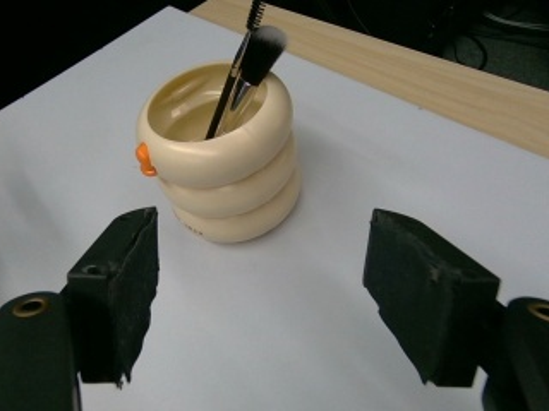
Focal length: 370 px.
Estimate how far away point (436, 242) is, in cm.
7.9
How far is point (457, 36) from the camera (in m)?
1.470
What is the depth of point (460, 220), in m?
0.252
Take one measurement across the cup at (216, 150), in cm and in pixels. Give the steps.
Actual size ≈ 12.7 cm
Opposite edges: (206, 63), (227, 242)
Size in the image = √((227 − 206)² + (242 − 63)²) = 180 px
